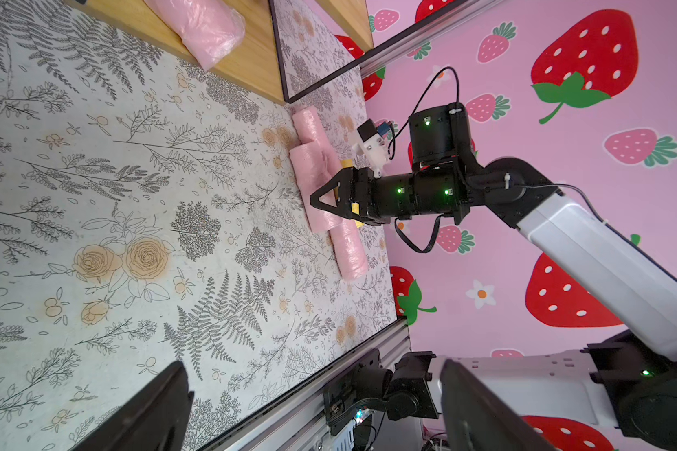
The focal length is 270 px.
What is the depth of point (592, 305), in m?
0.54
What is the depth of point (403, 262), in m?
0.76
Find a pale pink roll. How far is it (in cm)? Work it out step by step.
Position in the image: (349, 250)
Edge pixels: (341, 223), (357, 277)
Apparent size = sqrt((357 - 341)**2 + (277 - 223)**2) = 56 px
Actual size ~ 10.1 cm
Distance = focal length * actual size / apparent size = 270 * 10.1 / 56 = 48.7 cm
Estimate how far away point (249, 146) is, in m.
0.40
